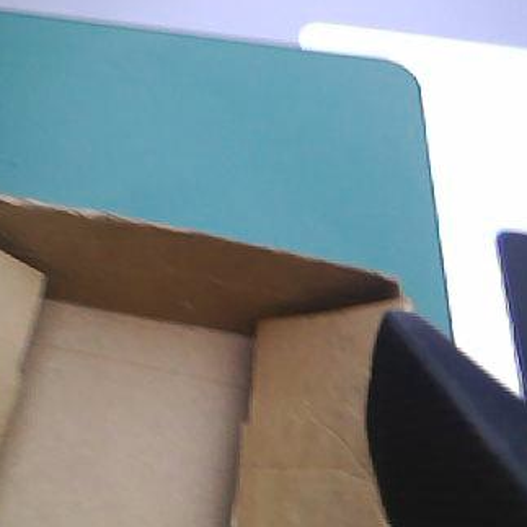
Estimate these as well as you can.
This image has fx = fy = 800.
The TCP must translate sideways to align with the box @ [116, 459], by 3.0 centimetres to the left.
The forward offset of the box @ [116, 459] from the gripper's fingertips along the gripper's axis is 25.2 centimetres.
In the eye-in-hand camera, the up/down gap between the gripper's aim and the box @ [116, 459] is 24.0 centimetres down.
